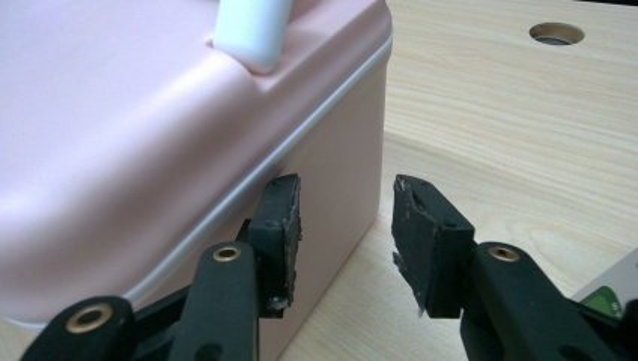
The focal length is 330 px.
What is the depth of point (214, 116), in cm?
9.7
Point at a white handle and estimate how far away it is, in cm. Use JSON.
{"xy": [252, 18], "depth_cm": 10.0}
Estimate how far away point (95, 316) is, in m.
0.057
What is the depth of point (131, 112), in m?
0.091
